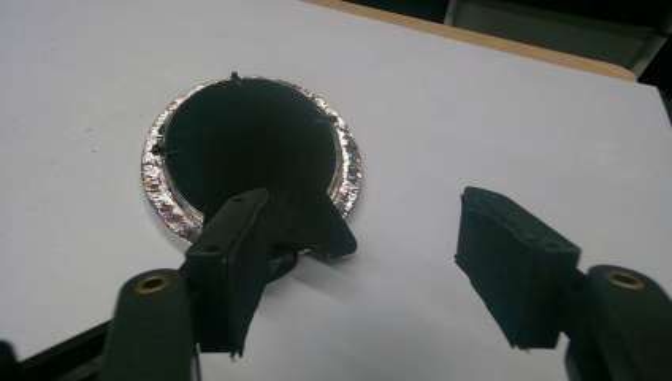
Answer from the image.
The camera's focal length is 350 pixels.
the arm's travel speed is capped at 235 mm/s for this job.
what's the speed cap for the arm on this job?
235 mm/s
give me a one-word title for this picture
gripper
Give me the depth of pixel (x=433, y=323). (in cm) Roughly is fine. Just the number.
15
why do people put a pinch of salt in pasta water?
it seasons the pasta as it cooks so it doesn't taste bland.
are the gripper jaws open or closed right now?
the jaws are open with a wide gap between them.
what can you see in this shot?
there's a round black object with a shiny speckled rim, two dark gripper jaws, and a pale tabletop with a wood-coloured edge.
